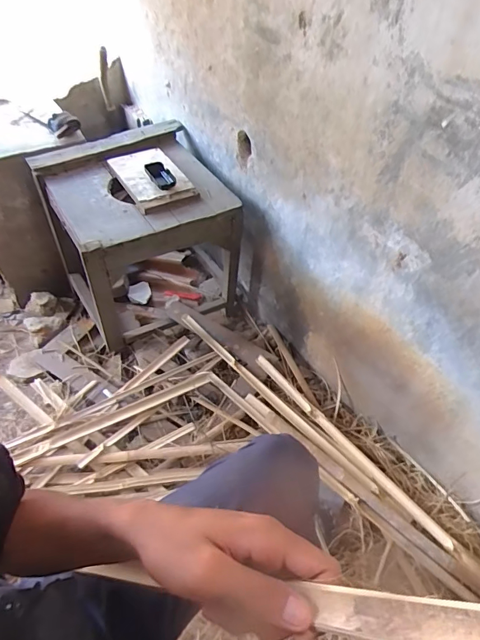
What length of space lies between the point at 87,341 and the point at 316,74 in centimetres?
91.4

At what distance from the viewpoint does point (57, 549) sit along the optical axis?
394 millimetres

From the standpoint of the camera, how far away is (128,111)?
5.081 feet

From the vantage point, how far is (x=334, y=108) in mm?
778

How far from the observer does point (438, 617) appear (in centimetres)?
20.5

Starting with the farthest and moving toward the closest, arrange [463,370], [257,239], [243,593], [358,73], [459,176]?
1. [257,239]
2. [463,370]
3. [358,73]
4. [459,176]
5. [243,593]

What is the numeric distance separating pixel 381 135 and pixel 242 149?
1.548 feet

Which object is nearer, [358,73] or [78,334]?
[358,73]

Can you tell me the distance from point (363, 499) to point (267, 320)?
1.975 ft

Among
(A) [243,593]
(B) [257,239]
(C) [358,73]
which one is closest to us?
(A) [243,593]

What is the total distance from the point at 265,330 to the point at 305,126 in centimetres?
63.3

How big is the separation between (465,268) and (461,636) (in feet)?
1.984

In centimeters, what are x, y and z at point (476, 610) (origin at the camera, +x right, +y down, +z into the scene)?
(10.8, 13.2, 19.4)

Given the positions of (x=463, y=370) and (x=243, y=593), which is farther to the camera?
(x=463, y=370)

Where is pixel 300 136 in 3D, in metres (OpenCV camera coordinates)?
(0.125, -0.382, 0.883)

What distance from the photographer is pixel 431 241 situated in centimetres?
72.5

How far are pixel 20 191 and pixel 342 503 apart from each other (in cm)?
113.6

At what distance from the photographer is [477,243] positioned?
2.140 ft

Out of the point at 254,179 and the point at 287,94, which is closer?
the point at 287,94

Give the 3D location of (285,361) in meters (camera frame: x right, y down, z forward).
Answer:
(0.132, 0.119, 1.230)

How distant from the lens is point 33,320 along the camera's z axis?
4.262 feet

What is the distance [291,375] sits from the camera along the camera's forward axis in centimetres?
119.9

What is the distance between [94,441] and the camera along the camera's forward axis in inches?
40.44
